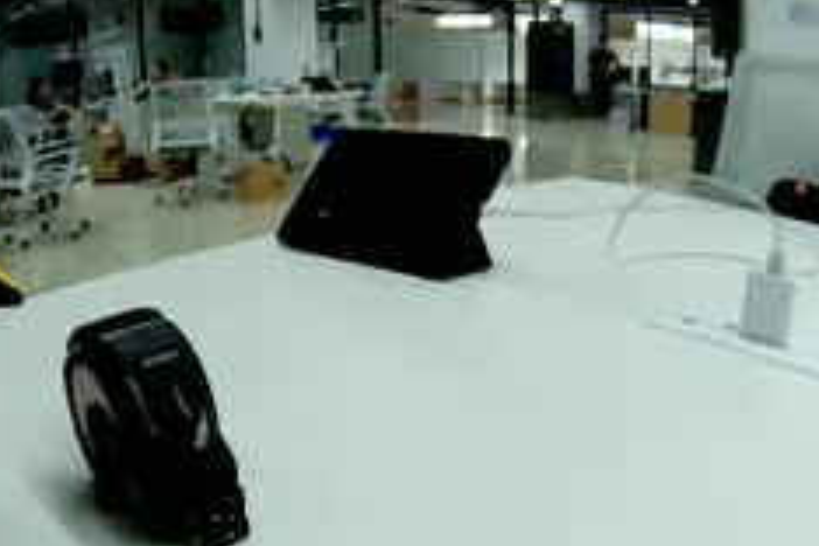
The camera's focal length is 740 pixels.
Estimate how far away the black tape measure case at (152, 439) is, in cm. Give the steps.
Actual span: about 9.7 cm
Edge pixels: (111, 319), (188, 541)
Apparent span = sqrt((188 - 111)^2 + (541 - 319)^2) = 235 px
Distance from the camera = focal length * actual span / apparent span = 740 * 9.7 / 235 = 30.5 cm
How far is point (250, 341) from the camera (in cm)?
50.8
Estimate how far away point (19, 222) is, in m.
4.124
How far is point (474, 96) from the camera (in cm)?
500.6
